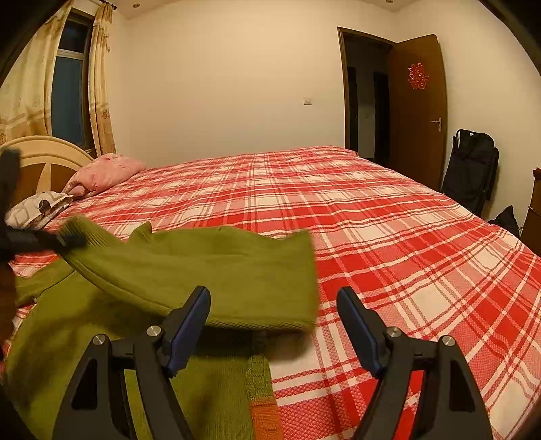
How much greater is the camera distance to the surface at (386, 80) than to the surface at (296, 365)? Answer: Looks like 2568 mm.
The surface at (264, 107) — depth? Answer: Around 1807 mm.
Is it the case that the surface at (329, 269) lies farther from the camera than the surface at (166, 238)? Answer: no
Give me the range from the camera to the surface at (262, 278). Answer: The surface at (262, 278) sits about 203 mm away.
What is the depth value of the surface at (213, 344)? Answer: I'd estimate 154 mm.
